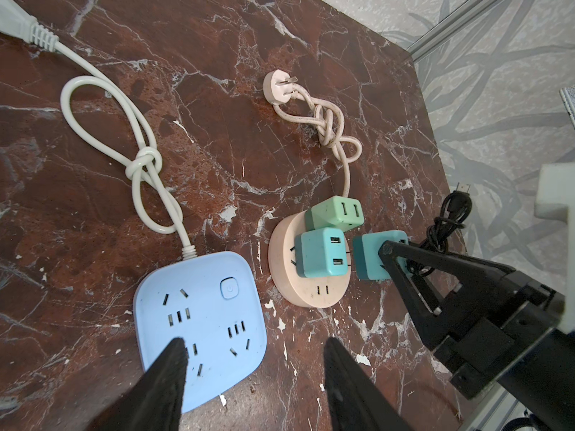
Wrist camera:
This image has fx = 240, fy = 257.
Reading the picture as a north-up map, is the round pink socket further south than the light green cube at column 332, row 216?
Yes

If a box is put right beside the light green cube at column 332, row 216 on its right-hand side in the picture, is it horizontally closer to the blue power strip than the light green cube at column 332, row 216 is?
No

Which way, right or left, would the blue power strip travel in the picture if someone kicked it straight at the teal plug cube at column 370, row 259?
Right

